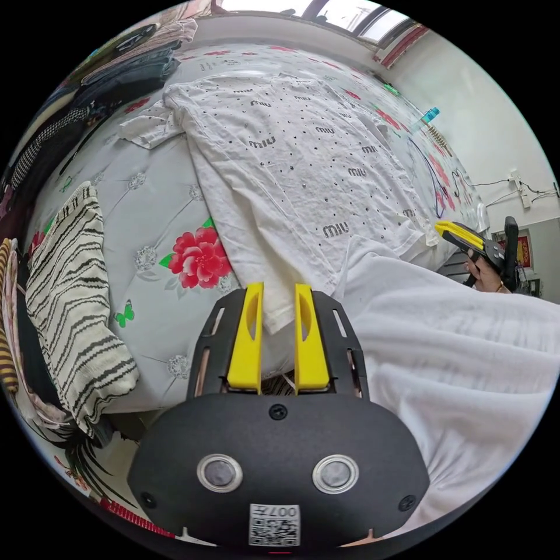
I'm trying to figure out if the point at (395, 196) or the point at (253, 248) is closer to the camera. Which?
the point at (253, 248)
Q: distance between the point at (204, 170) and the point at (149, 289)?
about 0.191 metres
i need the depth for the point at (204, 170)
about 0.200 metres
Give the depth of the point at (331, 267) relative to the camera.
about 0.229 metres
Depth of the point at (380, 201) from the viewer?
about 0.280 metres
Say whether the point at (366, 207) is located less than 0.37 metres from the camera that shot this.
yes
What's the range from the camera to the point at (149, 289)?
about 0.176 metres
